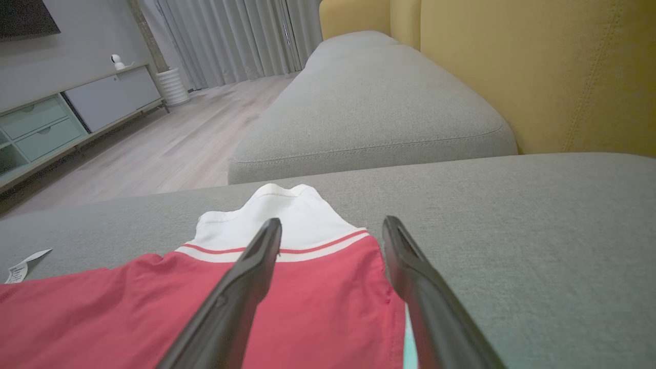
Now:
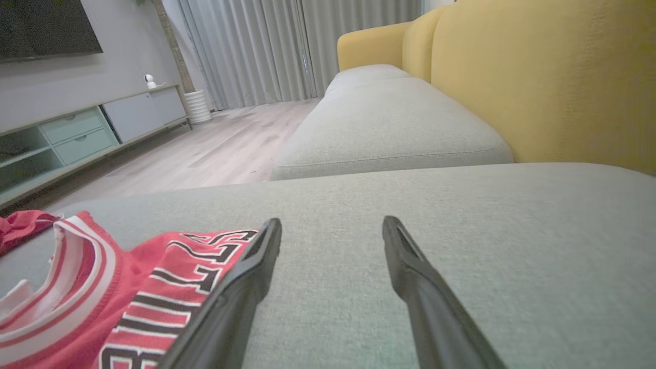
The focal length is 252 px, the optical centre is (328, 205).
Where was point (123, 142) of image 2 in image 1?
[92, 132]
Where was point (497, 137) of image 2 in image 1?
[496, 117]
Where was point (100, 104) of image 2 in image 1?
[62, 92]
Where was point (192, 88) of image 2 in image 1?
[166, 66]
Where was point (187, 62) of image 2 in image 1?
[158, 38]
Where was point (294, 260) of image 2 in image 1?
hidden
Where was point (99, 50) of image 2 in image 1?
[56, 30]
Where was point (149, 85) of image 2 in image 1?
[117, 66]
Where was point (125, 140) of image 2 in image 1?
[95, 129]
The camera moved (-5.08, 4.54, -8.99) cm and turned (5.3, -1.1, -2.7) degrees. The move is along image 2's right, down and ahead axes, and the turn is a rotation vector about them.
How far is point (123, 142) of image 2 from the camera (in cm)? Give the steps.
Same point in image 1: (92, 132)
Lens distortion: too large to triangulate
Depth: about 201.1 cm
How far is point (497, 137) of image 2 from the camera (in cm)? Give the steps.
Same point in image 1: (496, 117)
Lens distortion: small
Corrected for the turn = (496, 117) rotated by (-5.3, 1.1, 2.7) degrees = (502, 149)
Parallax in y = 149 - 137 = 12 px
Pixels from centre = 149 - 205 = -56 px
Depth = (focal length * move down - pixels from centre * move ahead) / parallax = (252 * 4.54 - (-56) * (-8.99)) / 12 = (1144.08 - 503.44) / 12 = 640.64 / 12 = 53.4 cm
